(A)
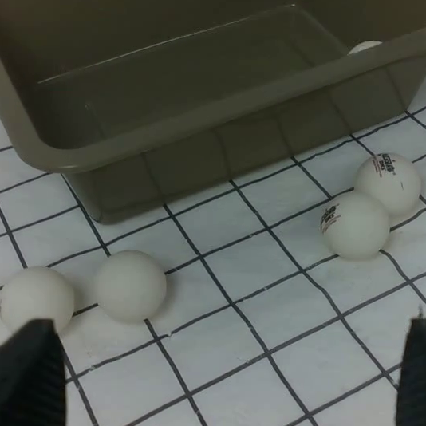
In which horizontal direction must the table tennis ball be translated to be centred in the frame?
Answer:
left
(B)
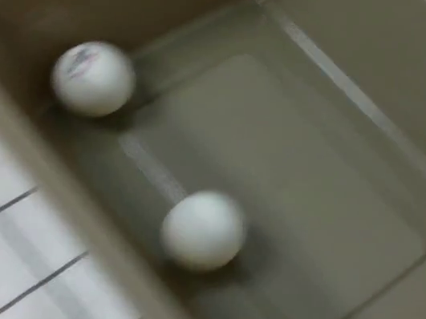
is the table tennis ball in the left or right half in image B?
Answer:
left
